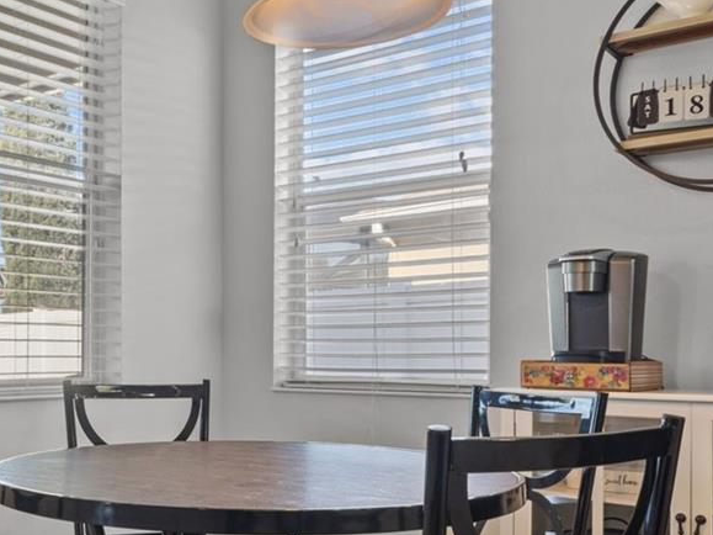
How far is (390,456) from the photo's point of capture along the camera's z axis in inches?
81.1

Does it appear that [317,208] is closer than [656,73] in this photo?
No

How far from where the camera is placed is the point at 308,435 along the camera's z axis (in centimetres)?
358

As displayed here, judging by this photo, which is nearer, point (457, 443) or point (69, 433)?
point (457, 443)

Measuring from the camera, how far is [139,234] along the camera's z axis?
11.3ft

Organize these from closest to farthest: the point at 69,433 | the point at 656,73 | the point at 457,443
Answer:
the point at 457,443, the point at 69,433, the point at 656,73

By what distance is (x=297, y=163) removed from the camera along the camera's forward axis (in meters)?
3.77

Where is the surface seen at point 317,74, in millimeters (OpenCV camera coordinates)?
(-183, -754, 3755)

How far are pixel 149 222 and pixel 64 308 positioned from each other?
54cm

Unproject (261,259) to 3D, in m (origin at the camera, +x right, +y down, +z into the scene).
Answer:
(-0.41, -0.03, 3.80)

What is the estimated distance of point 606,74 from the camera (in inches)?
123

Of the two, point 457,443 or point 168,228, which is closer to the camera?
point 457,443

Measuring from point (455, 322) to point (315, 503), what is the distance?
80.3 inches

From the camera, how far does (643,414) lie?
261 centimetres

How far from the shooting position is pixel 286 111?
3.81 metres

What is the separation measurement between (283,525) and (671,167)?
211 cm

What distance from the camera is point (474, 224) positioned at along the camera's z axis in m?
3.37

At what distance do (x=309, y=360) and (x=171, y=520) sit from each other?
239cm

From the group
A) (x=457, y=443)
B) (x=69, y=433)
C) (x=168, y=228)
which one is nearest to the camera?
(x=457, y=443)

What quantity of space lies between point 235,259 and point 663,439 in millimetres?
2742

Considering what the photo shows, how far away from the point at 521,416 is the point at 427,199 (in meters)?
0.99

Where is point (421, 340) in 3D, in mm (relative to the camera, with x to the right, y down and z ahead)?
(213, 274, 3432)

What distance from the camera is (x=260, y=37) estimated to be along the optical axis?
88.3 inches
